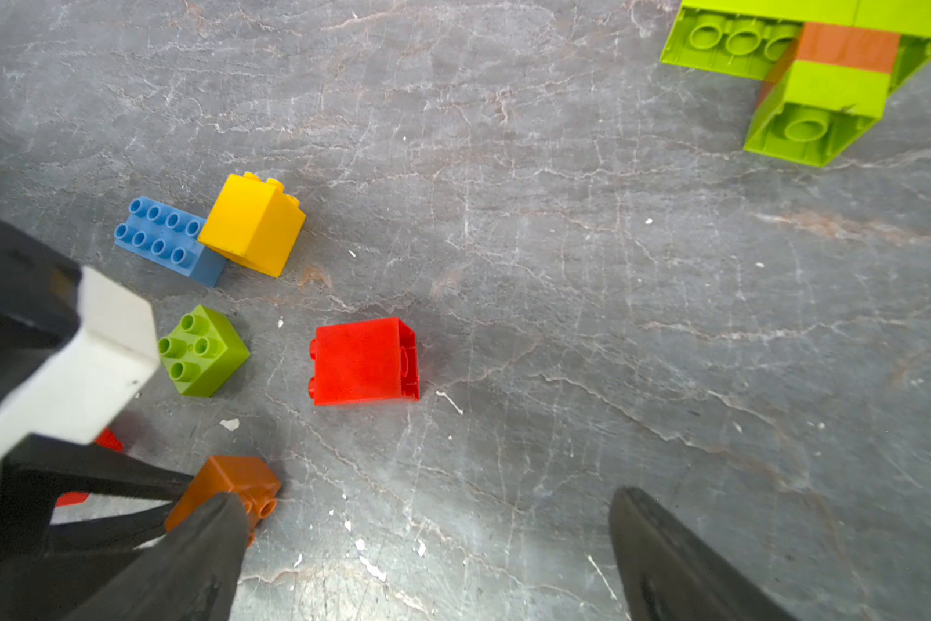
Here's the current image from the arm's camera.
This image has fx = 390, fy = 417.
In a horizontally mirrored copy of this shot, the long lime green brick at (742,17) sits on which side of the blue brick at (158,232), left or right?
left
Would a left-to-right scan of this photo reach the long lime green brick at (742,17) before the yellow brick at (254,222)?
no
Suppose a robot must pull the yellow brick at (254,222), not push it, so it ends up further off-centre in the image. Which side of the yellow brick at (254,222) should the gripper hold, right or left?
left
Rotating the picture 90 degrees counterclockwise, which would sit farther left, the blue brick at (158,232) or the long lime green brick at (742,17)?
the long lime green brick
